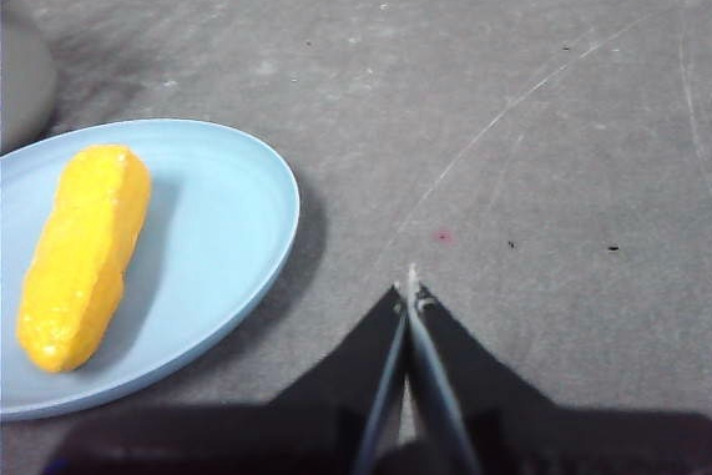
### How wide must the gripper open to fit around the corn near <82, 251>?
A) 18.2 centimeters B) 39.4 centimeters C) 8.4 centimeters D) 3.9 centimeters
D) 3.9 centimeters

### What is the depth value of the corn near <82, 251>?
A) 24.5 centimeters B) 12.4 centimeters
A) 24.5 centimeters

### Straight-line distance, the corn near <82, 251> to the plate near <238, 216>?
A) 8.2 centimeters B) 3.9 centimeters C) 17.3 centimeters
A) 8.2 centimeters

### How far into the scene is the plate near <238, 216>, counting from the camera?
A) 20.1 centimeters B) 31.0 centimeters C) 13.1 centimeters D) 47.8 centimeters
B) 31.0 centimeters

